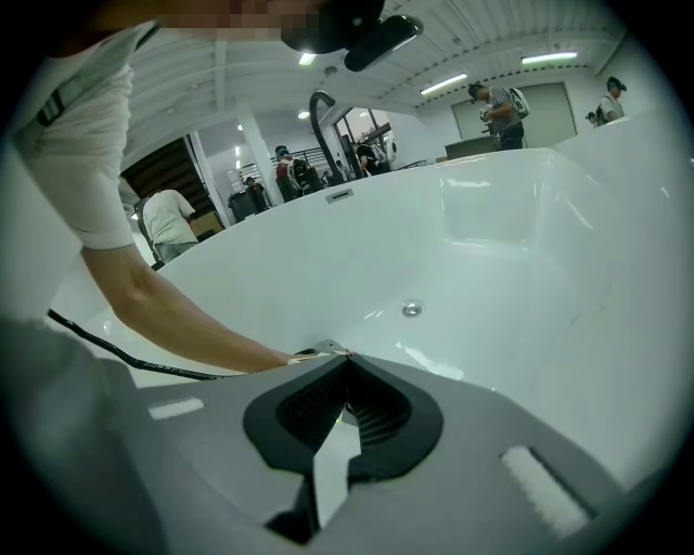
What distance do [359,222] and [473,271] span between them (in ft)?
1.647

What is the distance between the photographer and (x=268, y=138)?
5.148 m

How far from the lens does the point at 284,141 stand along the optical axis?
5.652 m

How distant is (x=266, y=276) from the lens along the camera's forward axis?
0.415 metres

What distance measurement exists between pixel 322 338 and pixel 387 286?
319 mm

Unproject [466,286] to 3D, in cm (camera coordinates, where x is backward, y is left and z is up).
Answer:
(-52.6, -43.4, -5.0)

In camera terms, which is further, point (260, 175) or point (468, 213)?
point (260, 175)

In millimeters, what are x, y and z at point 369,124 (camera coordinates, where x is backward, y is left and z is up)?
(-5128, -784, 5985)

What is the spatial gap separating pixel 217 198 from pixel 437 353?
312.2 centimetres

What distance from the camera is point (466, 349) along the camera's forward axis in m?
0.353

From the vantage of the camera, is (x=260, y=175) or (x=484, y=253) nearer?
(x=484, y=253)

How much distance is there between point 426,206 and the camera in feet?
2.457

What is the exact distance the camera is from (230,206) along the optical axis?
224.0cm

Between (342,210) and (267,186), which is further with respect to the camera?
(267,186)

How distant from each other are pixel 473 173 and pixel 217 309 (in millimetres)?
1163

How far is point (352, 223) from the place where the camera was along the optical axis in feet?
1.769

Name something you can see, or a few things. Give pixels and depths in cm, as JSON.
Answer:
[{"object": "dark faucet", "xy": [316, 127], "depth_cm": 42.8}]

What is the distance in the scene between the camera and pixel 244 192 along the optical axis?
2.211 meters
